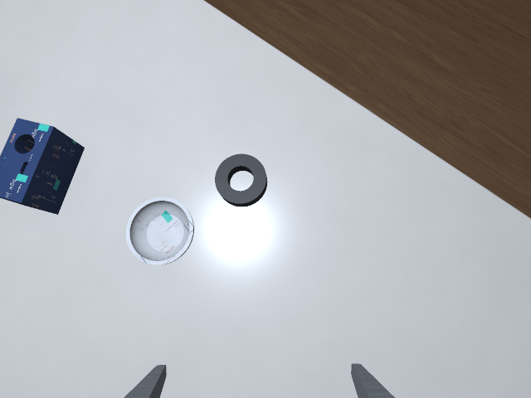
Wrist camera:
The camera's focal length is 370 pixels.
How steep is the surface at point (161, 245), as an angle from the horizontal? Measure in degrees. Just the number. 0
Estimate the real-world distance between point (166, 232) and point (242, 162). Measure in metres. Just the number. 0.128
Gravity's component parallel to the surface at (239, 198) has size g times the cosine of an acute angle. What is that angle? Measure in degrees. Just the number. 88
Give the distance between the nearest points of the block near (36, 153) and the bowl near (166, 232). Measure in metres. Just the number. 0.107
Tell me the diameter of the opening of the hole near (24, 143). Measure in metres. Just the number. 0.024
